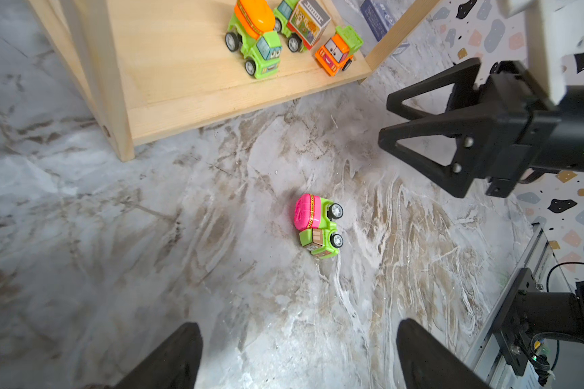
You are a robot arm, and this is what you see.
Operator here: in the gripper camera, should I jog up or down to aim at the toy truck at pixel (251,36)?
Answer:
up
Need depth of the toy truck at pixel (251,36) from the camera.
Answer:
18.1 centimetres
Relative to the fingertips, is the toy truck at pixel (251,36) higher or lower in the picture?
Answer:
higher
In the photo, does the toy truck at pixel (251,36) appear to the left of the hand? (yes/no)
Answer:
yes
